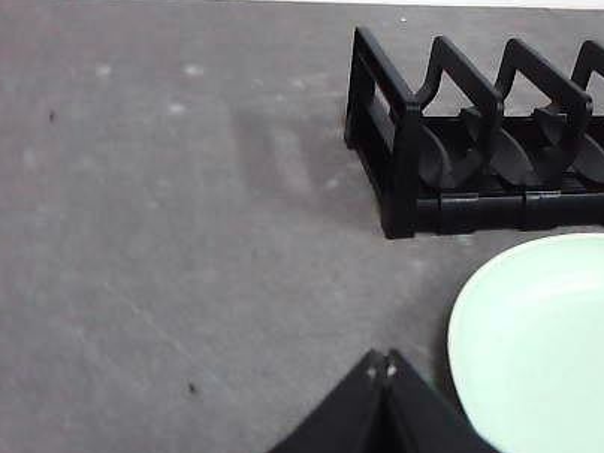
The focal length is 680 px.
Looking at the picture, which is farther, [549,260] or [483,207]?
[483,207]

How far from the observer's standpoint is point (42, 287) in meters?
0.316

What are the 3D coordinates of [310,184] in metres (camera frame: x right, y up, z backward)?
(0.005, 0.025, -0.407)

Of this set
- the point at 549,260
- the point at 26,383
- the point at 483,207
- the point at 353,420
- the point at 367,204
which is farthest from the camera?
the point at 367,204

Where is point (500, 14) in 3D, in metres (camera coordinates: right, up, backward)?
(0.221, 0.239, -0.746)

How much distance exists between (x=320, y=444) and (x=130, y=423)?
0.181 metres

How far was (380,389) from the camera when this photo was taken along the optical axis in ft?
0.359

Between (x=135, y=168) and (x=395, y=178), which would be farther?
(x=135, y=168)

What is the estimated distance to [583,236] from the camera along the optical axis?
32.6 cm

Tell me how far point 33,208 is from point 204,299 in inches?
4.47

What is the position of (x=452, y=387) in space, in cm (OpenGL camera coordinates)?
(6.2, -6.8, -27.7)

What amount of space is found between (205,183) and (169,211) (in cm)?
3.5

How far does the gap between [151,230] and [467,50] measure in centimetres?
39.9

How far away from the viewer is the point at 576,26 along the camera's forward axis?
0.729m

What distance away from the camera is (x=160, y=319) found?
0.303 metres

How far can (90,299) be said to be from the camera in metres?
0.311

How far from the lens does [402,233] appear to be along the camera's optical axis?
0.364 metres

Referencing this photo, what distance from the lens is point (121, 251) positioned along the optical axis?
0.340 meters

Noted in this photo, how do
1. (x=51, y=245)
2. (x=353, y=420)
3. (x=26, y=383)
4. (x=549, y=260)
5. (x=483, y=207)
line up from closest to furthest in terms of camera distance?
(x=353, y=420), (x=26, y=383), (x=549, y=260), (x=51, y=245), (x=483, y=207)

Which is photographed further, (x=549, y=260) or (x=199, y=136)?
(x=199, y=136)

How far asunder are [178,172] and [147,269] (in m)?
0.094

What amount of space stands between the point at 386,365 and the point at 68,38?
20.66 inches

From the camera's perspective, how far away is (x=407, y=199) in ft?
1.172
